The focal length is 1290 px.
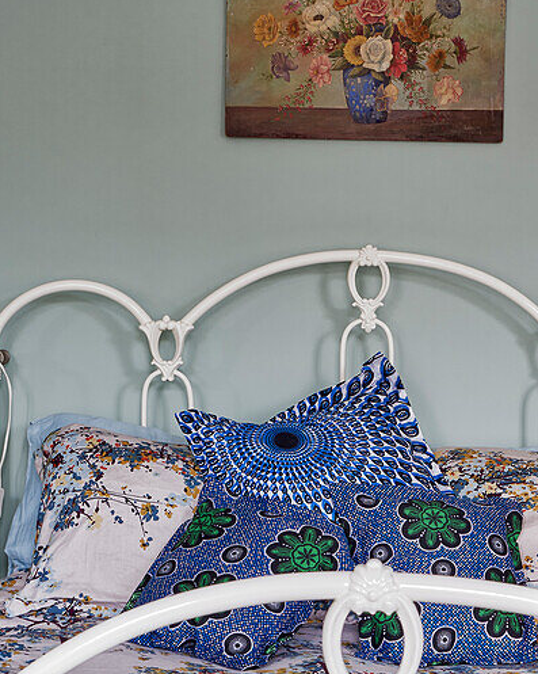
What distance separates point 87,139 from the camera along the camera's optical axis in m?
2.76

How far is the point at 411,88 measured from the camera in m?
2.70

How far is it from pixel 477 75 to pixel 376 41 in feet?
0.75

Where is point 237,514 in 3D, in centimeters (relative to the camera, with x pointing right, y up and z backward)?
(-5, -30, -222)

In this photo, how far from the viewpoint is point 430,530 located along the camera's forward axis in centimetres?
217

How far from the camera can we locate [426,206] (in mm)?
2738

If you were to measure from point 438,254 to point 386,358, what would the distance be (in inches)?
10.0

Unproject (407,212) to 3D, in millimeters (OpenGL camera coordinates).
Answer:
(297, 267, -2739)

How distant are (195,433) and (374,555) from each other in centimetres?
45

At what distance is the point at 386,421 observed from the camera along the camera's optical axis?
2.48m

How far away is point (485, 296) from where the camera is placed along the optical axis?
108 inches

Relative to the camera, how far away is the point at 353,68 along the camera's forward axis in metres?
2.70

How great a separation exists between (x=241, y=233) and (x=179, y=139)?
244mm

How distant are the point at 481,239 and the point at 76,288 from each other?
2.84 ft

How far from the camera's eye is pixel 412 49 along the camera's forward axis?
8.82 ft

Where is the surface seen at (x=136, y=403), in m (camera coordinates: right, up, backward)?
(-0.28, -0.14, -2.81)

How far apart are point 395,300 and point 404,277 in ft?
0.18

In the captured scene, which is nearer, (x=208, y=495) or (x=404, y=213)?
(x=208, y=495)

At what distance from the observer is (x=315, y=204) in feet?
9.03

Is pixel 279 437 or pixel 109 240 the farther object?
pixel 109 240
